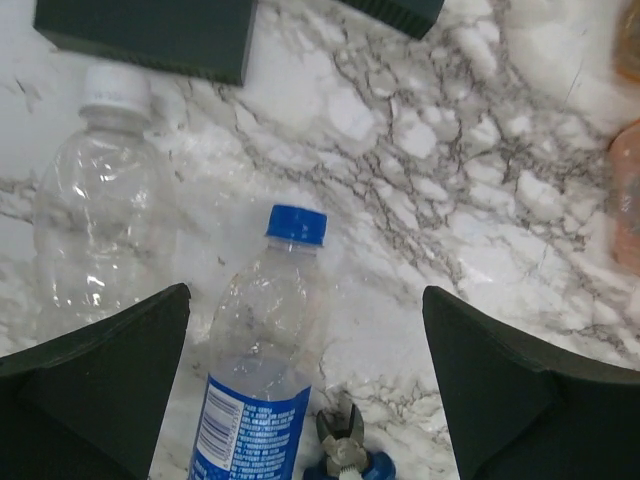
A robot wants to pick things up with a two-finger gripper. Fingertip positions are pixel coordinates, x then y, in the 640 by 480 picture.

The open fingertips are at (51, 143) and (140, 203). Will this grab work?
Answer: Yes

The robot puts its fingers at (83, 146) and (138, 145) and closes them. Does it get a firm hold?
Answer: No

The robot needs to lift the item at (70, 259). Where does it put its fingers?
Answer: [[54, 122], [168, 195]]

